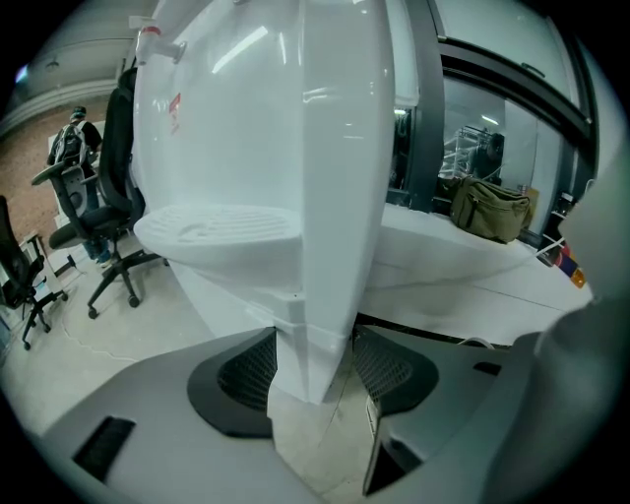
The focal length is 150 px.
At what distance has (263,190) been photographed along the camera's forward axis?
0.278 feet

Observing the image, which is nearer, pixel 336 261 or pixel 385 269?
pixel 336 261

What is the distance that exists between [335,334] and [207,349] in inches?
3.03

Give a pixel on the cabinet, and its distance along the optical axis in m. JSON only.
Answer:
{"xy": [316, 324], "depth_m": 0.093}

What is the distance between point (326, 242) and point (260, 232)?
3.0 cm

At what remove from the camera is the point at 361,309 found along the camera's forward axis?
1.418 feet

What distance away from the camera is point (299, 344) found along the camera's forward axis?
4.25 inches

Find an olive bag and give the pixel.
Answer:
(491, 206)

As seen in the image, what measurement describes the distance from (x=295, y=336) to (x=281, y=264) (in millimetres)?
64

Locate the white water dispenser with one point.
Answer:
(256, 148)

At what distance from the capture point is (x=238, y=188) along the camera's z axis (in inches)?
3.63

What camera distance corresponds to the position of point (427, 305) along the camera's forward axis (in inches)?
13.34

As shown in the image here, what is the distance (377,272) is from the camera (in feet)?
1.182

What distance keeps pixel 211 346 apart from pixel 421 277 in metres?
0.415

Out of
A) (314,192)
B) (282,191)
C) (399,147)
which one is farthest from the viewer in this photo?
(399,147)

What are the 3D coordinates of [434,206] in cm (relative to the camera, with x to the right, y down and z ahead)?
(45.0, -17.2, 44.8)

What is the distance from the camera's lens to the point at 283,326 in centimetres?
10.3

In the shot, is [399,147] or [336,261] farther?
[399,147]

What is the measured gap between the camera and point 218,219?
84 mm

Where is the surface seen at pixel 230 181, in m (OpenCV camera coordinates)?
(-0.059, -0.051, 0.093)
